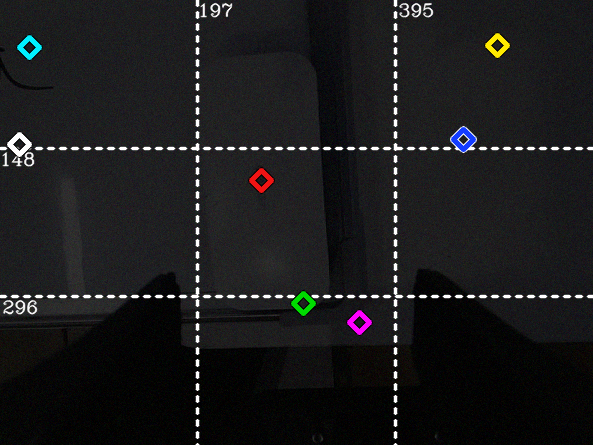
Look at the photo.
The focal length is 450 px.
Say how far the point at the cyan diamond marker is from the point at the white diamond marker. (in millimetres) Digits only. 55
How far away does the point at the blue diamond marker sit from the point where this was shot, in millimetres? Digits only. 250
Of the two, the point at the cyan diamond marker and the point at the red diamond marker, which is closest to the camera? point at the red diamond marker
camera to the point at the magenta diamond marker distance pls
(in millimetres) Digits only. 268
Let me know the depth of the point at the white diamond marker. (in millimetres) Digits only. 265
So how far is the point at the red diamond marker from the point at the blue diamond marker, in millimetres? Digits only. 115
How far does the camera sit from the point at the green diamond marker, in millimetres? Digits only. 233
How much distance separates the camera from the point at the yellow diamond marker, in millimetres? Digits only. 243
